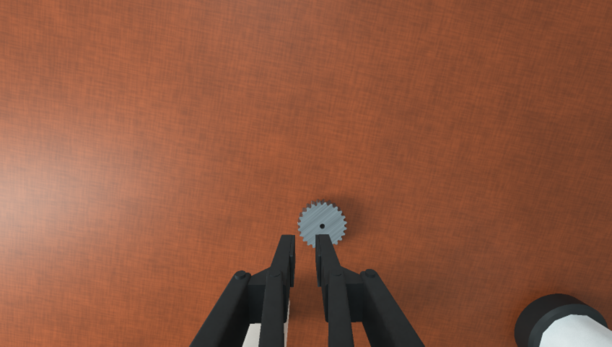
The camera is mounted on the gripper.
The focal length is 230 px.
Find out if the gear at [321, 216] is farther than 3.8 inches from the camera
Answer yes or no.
Yes.
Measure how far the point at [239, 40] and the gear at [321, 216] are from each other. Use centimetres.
About 19.0 centimetres.
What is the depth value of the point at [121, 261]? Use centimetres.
About 25.5 centimetres.
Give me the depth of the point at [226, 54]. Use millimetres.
About 225 millimetres.
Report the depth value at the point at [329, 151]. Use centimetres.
About 24.0 centimetres.
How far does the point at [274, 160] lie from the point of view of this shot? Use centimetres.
About 24.1 centimetres.
